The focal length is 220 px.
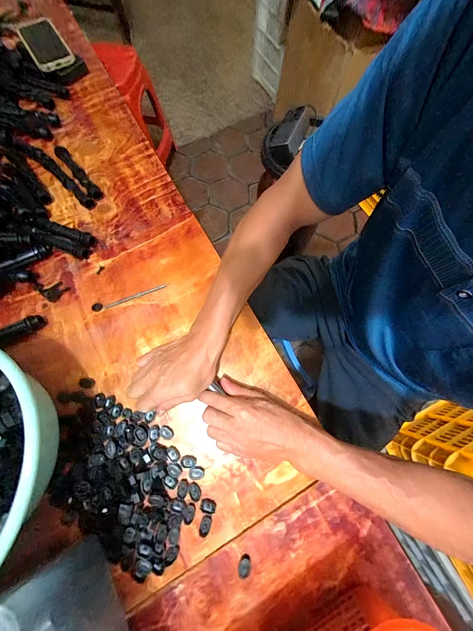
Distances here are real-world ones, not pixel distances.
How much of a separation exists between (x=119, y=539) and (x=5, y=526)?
12.7 cm

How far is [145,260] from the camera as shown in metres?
0.401

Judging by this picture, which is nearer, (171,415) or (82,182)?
(171,415)

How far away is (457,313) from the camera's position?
8.53 inches

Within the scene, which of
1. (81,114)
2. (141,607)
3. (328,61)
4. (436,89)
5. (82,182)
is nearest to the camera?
(436,89)

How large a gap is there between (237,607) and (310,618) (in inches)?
3.59

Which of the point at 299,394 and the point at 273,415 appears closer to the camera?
the point at 273,415

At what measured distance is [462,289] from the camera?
201 millimetres

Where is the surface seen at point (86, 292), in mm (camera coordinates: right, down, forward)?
(-261, -39, 382)

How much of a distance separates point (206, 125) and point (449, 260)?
168.0cm

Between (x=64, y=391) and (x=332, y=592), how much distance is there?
0.456 meters

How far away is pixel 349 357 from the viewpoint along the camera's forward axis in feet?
1.561

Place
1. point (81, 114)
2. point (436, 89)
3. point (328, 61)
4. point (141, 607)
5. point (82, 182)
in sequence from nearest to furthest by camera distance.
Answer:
point (436, 89) → point (141, 607) → point (82, 182) → point (81, 114) → point (328, 61)

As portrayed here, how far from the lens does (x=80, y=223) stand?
1.391ft

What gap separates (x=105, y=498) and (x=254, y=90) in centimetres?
181.0

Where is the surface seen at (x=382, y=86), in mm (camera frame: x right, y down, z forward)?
(122, -192, 184)

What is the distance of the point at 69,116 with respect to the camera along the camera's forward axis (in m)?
0.486

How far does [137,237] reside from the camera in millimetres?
418

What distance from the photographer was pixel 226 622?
274mm

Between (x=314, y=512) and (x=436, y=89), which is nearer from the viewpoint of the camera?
(x=436, y=89)

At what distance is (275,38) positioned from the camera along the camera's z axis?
1199mm

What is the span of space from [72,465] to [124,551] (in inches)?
5.09

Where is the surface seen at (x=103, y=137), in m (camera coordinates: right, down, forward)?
(-0.285, -0.382, 0.471)
